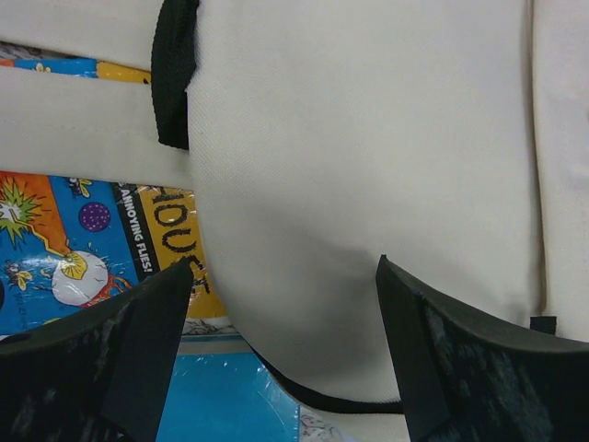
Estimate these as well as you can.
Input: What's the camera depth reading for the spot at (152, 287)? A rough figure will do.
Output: ~0.11m
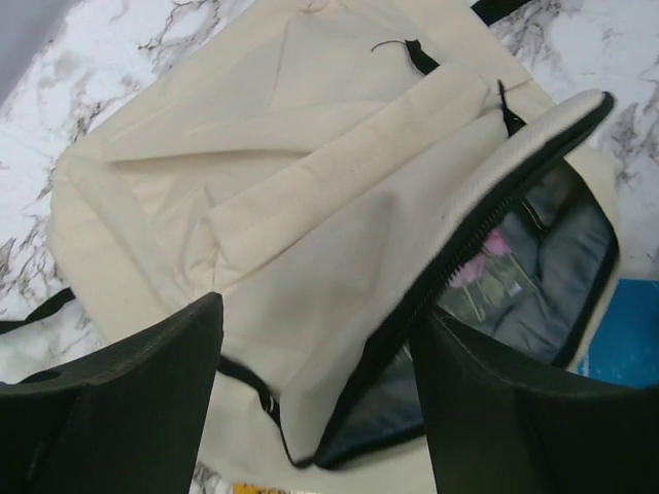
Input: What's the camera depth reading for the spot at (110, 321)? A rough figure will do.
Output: ~0.30m
